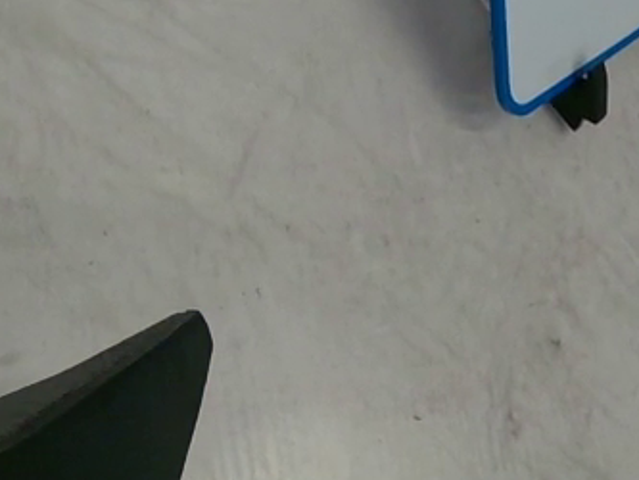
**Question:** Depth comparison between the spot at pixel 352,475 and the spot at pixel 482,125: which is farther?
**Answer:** spot at pixel 482,125

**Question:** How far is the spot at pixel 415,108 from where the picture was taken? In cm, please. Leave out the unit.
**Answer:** 35.8

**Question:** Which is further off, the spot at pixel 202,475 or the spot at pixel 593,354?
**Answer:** spot at pixel 593,354

